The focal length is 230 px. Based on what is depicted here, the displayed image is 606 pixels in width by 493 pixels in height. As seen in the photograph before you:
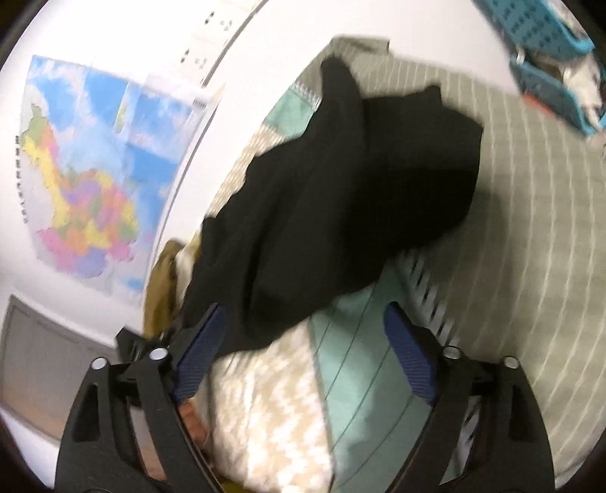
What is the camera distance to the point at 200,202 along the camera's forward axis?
20.19 inches

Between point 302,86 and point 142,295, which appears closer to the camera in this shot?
point 302,86

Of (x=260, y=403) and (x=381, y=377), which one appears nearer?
(x=381, y=377)

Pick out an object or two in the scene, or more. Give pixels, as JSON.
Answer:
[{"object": "map", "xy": [91, 182]}]

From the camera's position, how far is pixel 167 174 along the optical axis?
44.0 centimetres

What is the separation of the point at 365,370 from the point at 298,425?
0.253 feet

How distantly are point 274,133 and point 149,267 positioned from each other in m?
0.58

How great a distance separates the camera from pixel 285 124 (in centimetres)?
39.1

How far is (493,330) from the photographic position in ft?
0.23

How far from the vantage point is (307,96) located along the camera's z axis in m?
0.35

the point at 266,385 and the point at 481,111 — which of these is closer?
the point at 481,111

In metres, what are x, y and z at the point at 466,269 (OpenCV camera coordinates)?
(0.077, 0.011, 0.091)

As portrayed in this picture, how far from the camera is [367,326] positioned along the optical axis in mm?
129

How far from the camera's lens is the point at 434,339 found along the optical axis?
75 millimetres

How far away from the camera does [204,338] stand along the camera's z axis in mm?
88

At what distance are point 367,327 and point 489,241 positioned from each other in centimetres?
8.3

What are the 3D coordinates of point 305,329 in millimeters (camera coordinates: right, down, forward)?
(1, 64, 173)

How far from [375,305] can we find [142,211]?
59.7 cm
